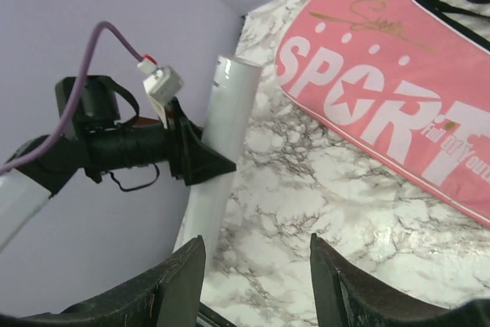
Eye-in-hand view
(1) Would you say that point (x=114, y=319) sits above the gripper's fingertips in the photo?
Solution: No.
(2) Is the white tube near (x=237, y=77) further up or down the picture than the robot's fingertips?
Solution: Up.
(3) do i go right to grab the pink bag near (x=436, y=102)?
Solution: Yes.
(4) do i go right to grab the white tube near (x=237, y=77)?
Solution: No.
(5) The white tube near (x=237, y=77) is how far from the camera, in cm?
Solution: Roughly 45.8 centimeters.
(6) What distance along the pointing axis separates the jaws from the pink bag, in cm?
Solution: Roughly 29.2 centimeters.
